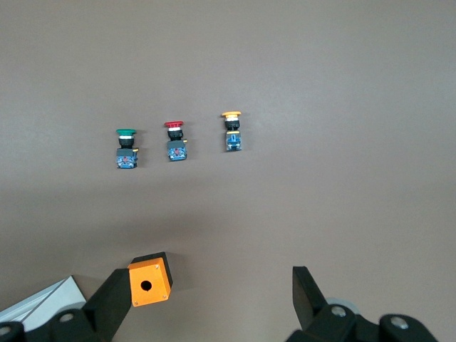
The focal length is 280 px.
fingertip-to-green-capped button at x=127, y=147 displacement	Left by 189 millimeters / up by 64 millimeters / forward by 395 millimeters
